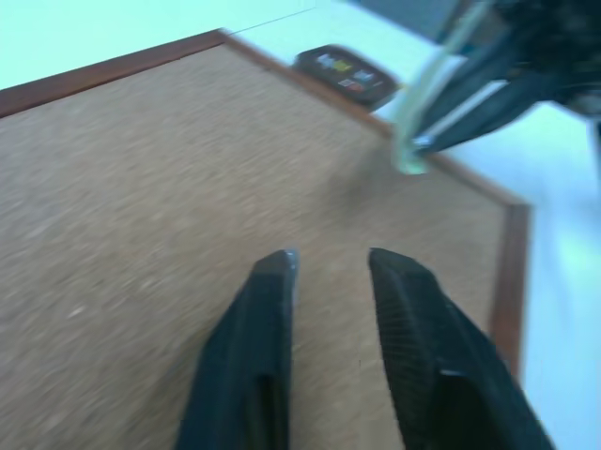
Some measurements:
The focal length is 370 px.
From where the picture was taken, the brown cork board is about 17.9 centimeters away.
